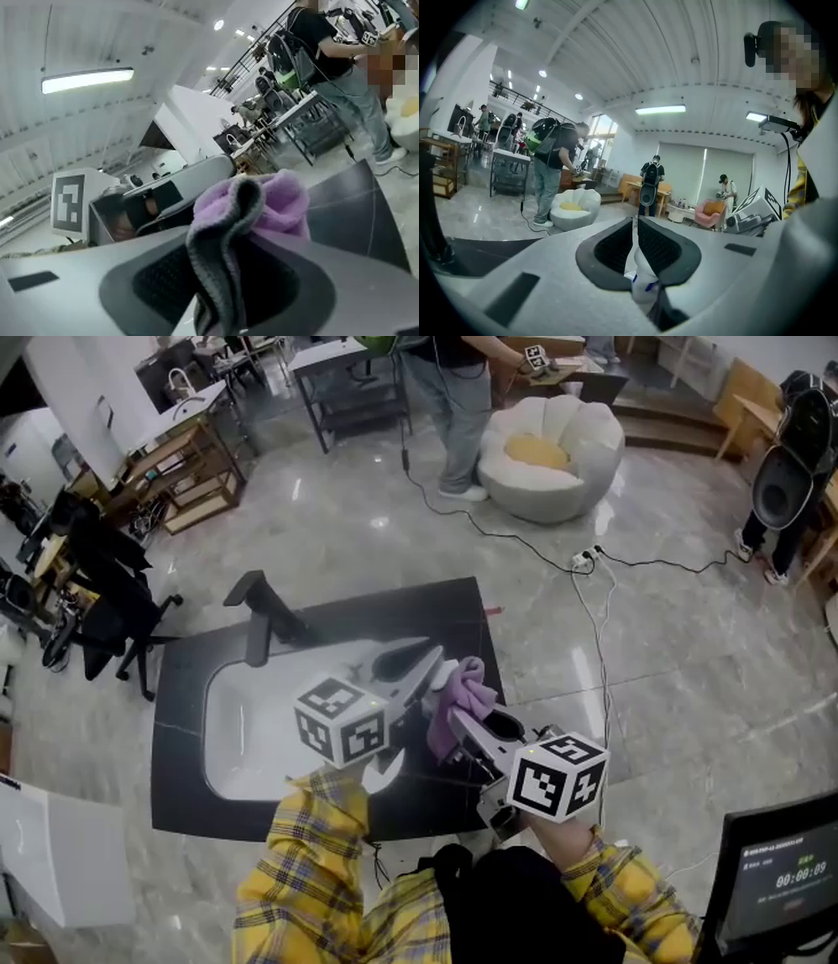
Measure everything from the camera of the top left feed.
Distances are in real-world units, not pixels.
- How far is the spot at pixel (84, 15) located from the spot at pixel (134, 96)?
- approximately 2.07 m
- How far is the spot at pixel (353, 15) located from the spot at pixel (70, 152)?
- approximately 5.79 m
- How far is the spot at pixel (143, 16) located from the spot at pixel (88, 133)?
- approximately 2.52 m
- If I'm looking through this camera, how far away is the spot at pixel (143, 16)?
- approximately 1.67 m
- The spot at pixel (84, 15) and the spot at pixel (180, 60): which of them is farther from the lens?
- the spot at pixel (180, 60)
- what is distance of the spot at pixel (88, 133) to the camera
- approximately 3.14 m
- How far back from the lens is the spot at pixel (70, 152)?
- approximately 3.19 m
- What's nearer the camera in this picture, the spot at pixel (134, 96) or the spot at pixel (353, 15)?
- the spot at pixel (353, 15)
